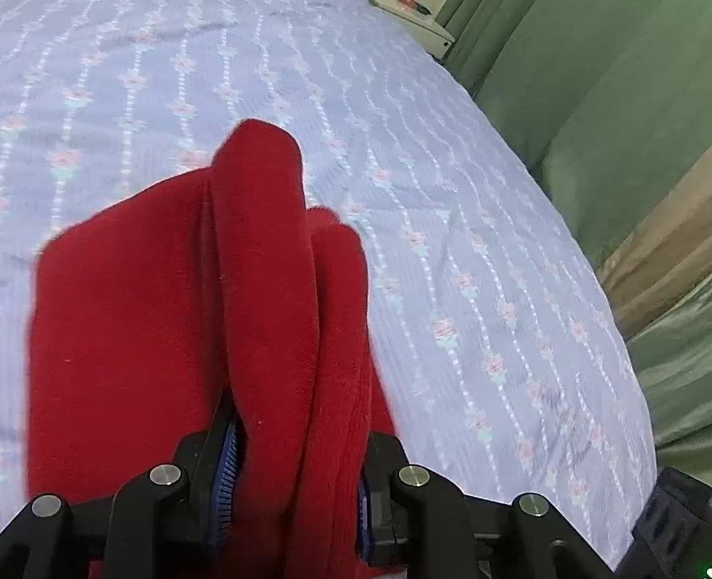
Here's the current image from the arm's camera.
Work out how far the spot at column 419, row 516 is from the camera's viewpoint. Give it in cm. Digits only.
6.7
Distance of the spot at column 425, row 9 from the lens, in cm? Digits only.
180.0
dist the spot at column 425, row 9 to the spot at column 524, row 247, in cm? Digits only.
196.5
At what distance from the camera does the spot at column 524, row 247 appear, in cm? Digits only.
50.1
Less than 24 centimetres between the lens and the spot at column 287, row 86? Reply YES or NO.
NO.
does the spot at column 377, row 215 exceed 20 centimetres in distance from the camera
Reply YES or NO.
YES.
